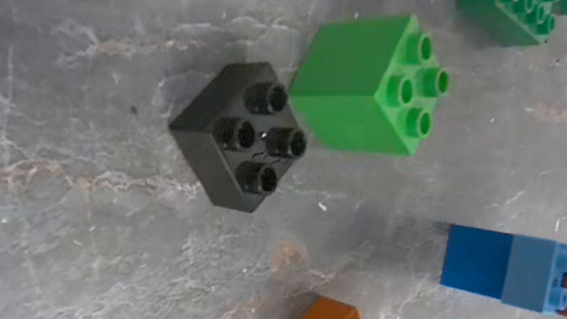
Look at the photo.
Edge to edge, the green square brick at (371, 82) spans 5 centimetres.
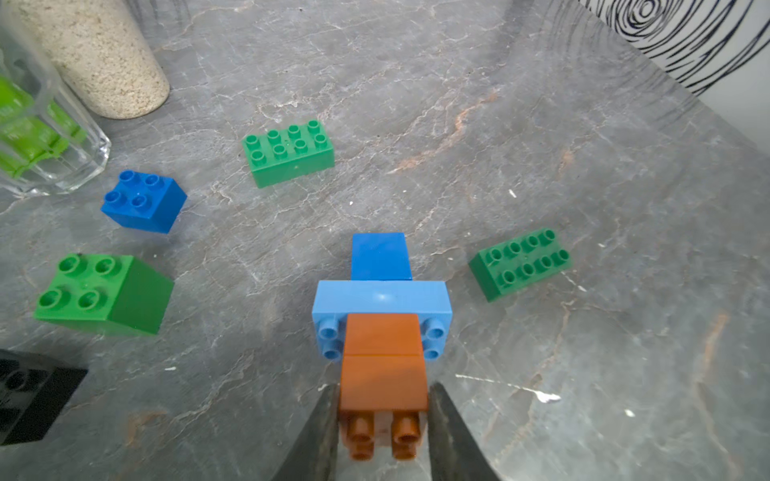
Edge to edge, the green square at (292, 152) spans 4 centimetres.
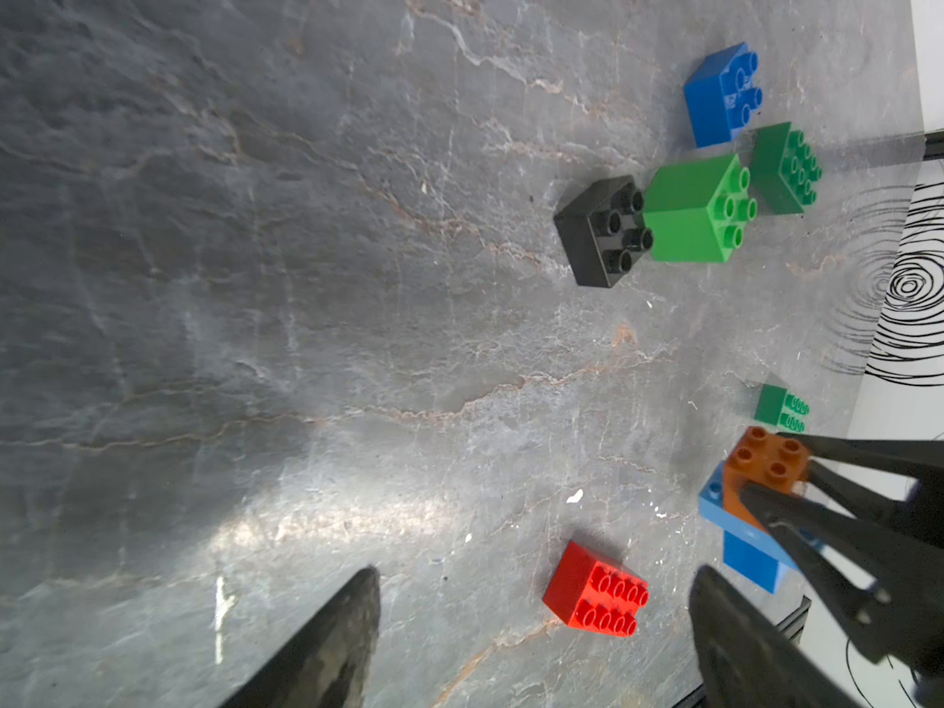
Edge to edge, the blue brick at (723, 97) spans 4 centimetres.
